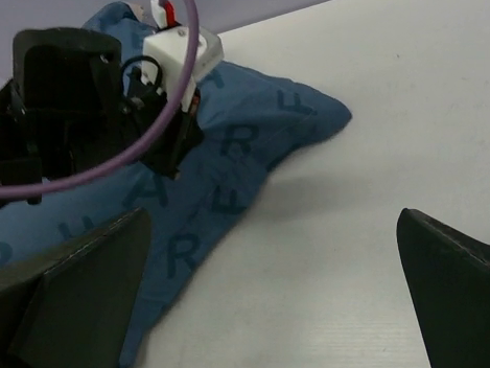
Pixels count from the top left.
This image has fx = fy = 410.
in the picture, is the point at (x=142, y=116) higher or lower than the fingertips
Higher
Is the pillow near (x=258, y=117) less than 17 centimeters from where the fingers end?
No
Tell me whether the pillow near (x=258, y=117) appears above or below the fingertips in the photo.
Above
